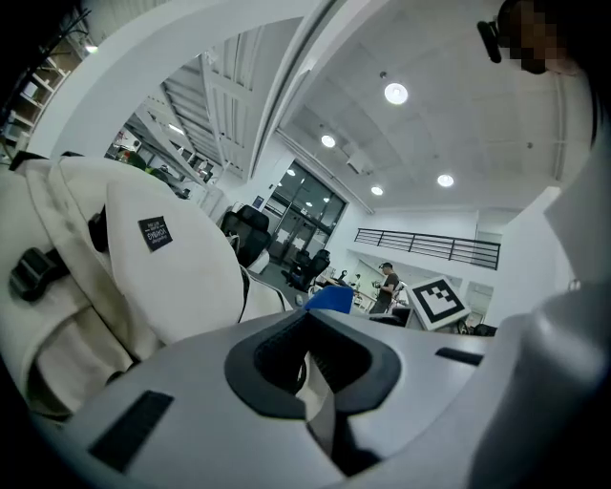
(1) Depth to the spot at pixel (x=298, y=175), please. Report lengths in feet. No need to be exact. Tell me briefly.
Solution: 20 ft, roughly.
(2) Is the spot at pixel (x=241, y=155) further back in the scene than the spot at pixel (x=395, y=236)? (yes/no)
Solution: no
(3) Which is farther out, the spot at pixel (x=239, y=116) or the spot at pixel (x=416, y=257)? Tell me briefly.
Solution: I'd go with the spot at pixel (x=416, y=257).
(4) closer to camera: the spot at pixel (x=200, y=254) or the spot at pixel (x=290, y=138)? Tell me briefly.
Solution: I'd say the spot at pixel (x=200, y=254).
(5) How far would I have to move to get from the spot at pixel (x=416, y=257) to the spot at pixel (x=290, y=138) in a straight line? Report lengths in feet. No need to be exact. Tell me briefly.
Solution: Estimated: 21 ft.
